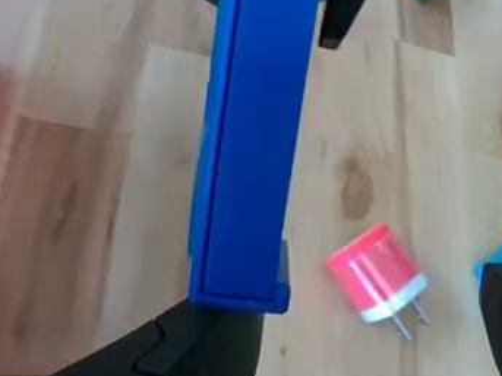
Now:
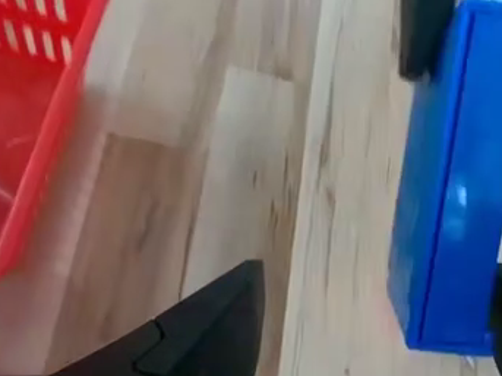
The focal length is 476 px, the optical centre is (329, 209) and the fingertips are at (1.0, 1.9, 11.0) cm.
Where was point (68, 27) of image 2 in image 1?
out of view
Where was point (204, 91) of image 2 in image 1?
[123, 70]
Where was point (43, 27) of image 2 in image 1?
out of view
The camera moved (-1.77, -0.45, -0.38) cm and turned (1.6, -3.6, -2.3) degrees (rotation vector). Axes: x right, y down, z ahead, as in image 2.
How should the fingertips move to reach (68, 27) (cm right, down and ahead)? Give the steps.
Same point in image 1: out of view, so can't triangulate
Depth by eye: about 18.5 cm
Right of the camera: about -10.3 cm
Down from the camera: about -7.2 cm
From the fingertips = (right, down, depth) - fingertips = (-10.3, -7.2, 18.5) - (1.0, 1.9, 11.0) = (-11.3, -9.1, 7.5) cm
Between the fingers? no
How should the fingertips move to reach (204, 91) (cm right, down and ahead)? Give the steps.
Same point in image 1: (123, 70)
Lens distortion: small
Corrected for the turn = (123, 70) rotated by (-1.6, 3.6, 2.3) degrees = (164, 80)
Parallax in x = 164 - 204 = -40 px
Pixels from centre = 164 - 329 = -165 px
Depth = (focal length * move right - pixels from centre * move ahead) / parallax = (476 * (-1.77) - (-165) * (-0.38)) / (-40) = (-842.52 - 62.7) / (-40) = -905.22 / (-40) = 22.6 cm
Right of the camera = (x - centre x) * depth / focal length = (204 - 329) * 22.6 / 476 = -5.9 cm
Down from the camera = (y - centre y) * depth / focal length = (91 - 209) * 22.6 / 476 = -5.6 cm
From the fingertips = (right, down, depth) - fingertips = (-5.9, -5.6, 22.6) - (1.0, 1.9, 11.0) = (-6.9, -7.5, 11.6) cm
Between the fingers? no
